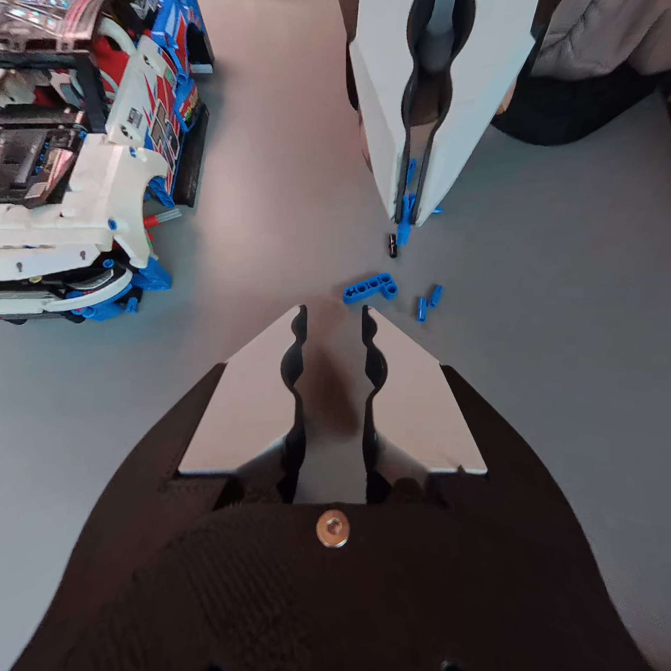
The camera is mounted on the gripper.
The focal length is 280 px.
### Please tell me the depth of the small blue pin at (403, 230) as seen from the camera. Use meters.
0.116 meters

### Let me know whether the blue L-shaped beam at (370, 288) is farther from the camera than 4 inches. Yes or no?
yes

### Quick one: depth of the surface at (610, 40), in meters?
0.184 meters

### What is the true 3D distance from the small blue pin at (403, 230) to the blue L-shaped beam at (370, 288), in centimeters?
5.5 centimeters

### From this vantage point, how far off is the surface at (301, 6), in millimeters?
283 millimeters

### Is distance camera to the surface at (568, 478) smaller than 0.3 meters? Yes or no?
yes

